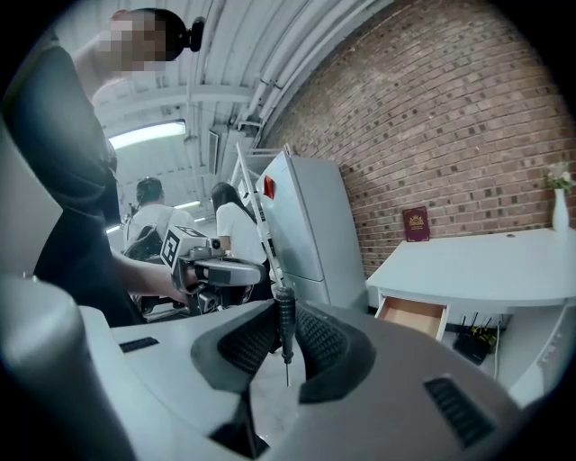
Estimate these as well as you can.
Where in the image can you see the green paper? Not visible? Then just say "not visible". not visible
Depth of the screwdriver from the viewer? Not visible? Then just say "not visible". ~10.4 centimeters
